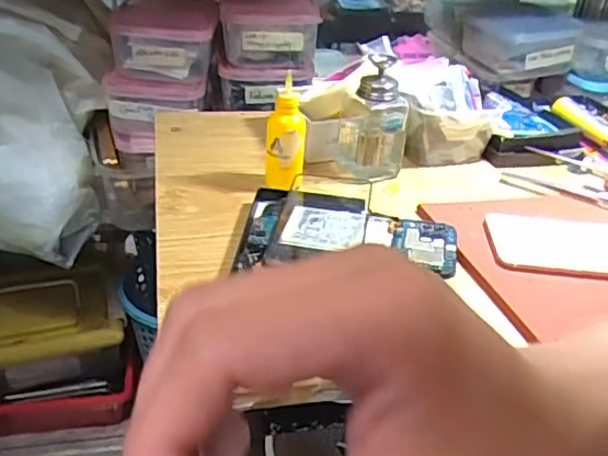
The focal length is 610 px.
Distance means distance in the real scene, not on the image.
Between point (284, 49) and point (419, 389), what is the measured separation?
28.95 inches

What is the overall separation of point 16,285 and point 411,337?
999 mm

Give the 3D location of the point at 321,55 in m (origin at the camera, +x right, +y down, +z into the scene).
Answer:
(0.032, -0.311, 1.105)

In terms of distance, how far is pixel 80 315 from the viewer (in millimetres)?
984

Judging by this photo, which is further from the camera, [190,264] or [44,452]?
[44,452]

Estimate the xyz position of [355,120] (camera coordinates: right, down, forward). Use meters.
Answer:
(0.053, -0.112, 0.636)

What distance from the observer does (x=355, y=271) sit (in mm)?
155

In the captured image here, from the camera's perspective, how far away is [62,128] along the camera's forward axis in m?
0.838

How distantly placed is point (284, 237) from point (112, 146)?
1.520ft

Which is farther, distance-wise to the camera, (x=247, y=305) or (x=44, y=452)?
(x=44, y=452)

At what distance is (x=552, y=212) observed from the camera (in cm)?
57.8

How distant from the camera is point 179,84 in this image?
788mm

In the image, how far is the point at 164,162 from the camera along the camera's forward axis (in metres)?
0.624

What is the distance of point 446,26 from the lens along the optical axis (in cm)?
102.0

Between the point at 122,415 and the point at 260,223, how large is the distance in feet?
2.400

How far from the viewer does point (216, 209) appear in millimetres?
557

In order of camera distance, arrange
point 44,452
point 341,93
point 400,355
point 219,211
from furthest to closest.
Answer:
point 44,452 > point 341,93 > point 219,211 > point 400,355

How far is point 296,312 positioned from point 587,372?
115 millimetres

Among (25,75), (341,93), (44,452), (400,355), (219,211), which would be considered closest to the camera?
(400,355)

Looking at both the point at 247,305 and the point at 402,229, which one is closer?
the point at 247,305

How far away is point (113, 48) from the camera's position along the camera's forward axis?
0.821 metres

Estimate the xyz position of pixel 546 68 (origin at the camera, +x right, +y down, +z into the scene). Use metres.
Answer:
(0.352, -0.231, 0.891)

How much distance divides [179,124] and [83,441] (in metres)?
0.628
